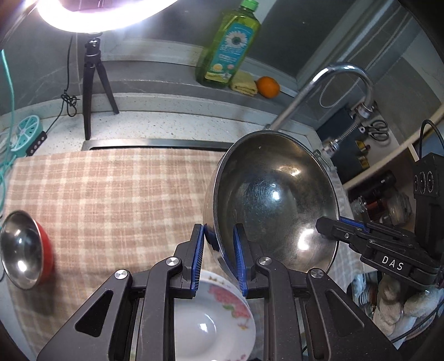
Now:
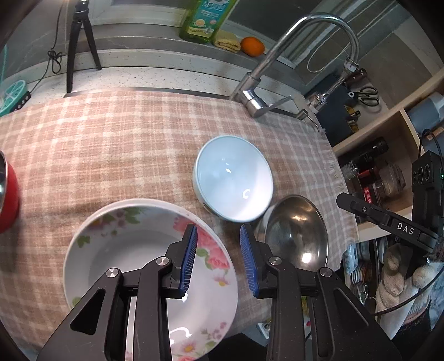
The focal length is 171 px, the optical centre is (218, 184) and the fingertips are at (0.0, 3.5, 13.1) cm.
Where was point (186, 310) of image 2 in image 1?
[214, 346]
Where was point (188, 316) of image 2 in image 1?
[216, 351]
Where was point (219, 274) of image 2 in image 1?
[241, 322]
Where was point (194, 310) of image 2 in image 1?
[221, 346]
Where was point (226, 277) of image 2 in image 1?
[247, 323]
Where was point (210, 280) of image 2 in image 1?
[234, 325]
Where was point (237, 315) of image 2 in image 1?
[254, 347]
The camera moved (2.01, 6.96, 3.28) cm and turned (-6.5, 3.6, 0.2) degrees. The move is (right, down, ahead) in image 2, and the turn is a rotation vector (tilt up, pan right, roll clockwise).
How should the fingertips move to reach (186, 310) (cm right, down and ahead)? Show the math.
In image 1: (214, 346)
Lens distortion: too large to triangulate
Estimated depth ≈ 15.6 cm
Right of the camera ≈ -3.8 cm
Down from the camera ≈ 14.5 cm
From the fingertips = (right, down, depth) - fingertips = (-3.8, 14.5, 15.6) - (0.0, 3.5, 13.1) = (-3.8, 11.0, 2.5) cm
Between the fingers? no
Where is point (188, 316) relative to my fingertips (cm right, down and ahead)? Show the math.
In image 1: (216, 351)
Lens distortion: too large to triangulate
Estimated depth ≈ 15.3 cm
Right of the camera ≈ -3.5 cm
Down from the camera ≈ 15.3 cm
From the fingertips = (right, down, depth) - fingertips = (-3.5, 15.3, 15.3) - (0.0, 3.5, 13.1) = (-3.5, 11.8, 2.2) cm
Between the fingers? no
